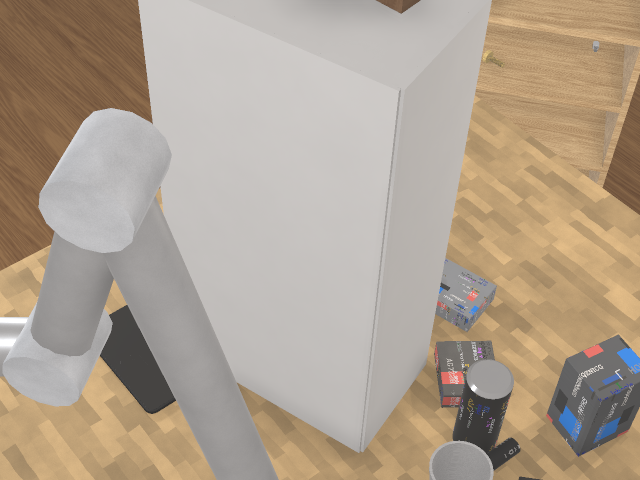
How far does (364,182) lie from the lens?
921 millimetres

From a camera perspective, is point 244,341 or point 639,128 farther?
point 639,128

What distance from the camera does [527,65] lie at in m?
2.328

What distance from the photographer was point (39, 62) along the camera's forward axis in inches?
112.85

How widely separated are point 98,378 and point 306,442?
0.275 m

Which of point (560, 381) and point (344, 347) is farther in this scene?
point (560, 381)

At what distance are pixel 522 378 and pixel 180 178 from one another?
0.524m

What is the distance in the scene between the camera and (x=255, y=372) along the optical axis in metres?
1.259

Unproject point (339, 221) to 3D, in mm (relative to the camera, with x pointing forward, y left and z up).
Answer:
(977, -18, 17)

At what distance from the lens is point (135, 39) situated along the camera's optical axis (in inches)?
116.03

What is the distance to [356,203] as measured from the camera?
3.104ft

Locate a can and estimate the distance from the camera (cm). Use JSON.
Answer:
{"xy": [483, 404], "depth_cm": 115.4}

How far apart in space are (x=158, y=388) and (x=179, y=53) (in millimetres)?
489

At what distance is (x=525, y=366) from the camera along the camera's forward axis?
133.2 centimetres

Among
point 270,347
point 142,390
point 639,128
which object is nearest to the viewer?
point 270,347

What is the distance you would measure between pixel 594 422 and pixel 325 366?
0.317m

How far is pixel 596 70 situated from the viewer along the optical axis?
7.624 feet

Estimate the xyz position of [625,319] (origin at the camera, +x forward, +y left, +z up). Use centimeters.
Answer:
(138.8, -40.7, -10.6)
